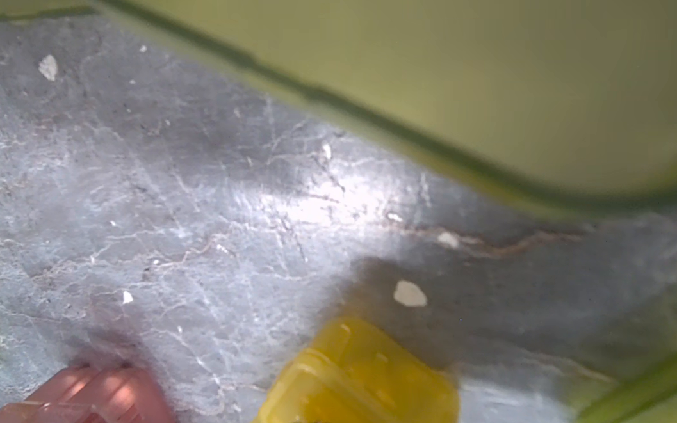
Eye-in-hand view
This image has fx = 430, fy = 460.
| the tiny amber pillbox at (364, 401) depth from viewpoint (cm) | 9.7 |
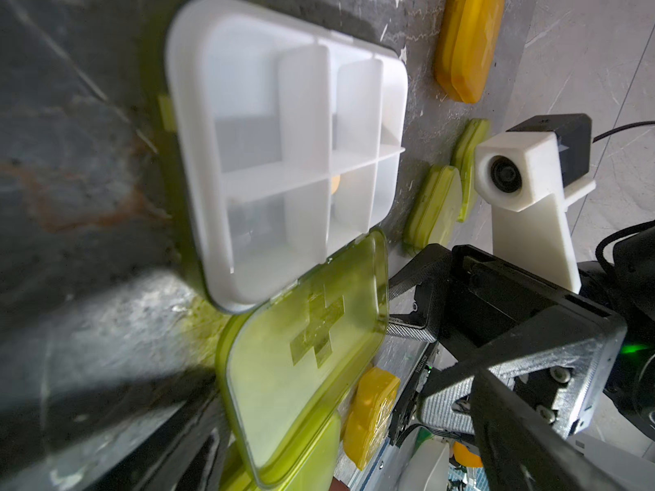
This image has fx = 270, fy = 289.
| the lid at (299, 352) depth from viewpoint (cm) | 11.7 |
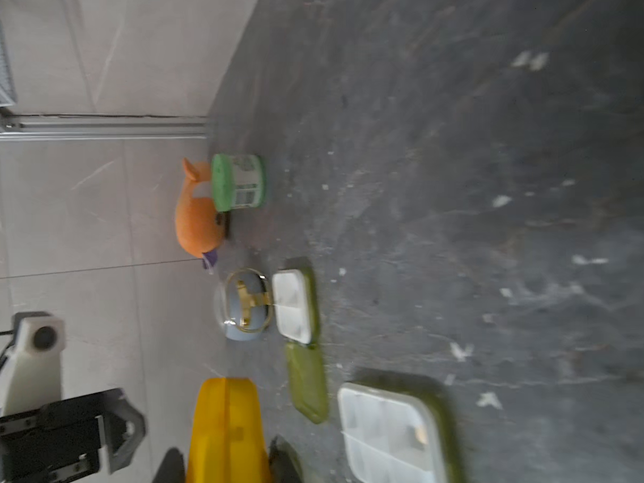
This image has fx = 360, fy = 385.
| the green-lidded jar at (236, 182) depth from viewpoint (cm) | 42.7 |
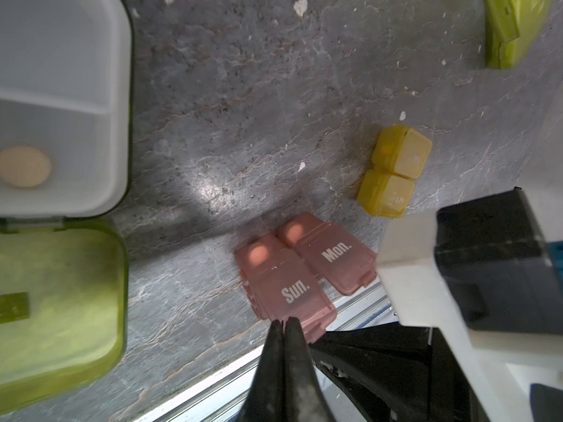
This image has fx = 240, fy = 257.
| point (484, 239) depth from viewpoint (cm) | 6.5 |
